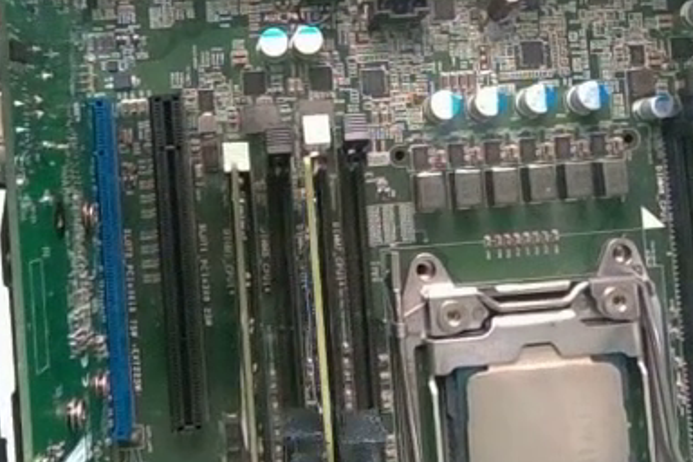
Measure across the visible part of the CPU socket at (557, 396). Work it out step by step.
Physical span ≈ 7.7 cm
Endpoints: (397, 409), (670, 388)
Span in the image = √((670 − 397)² + (409 − 388)²) = 274 px
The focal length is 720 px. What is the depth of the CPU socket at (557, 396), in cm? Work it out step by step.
Distance from the camera = focal length × physical span ÷ span in the image = 720 × 7.7 ÷ 274 = 20.2 cm
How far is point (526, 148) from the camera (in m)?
0.202
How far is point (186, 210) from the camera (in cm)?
19.4
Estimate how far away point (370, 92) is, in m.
0.201
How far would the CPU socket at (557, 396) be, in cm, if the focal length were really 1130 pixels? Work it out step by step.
Distance from the camera = focal length × physical span ÷ span in the image = 1130 × 7.7 ÷ 274 = 31.8 cm
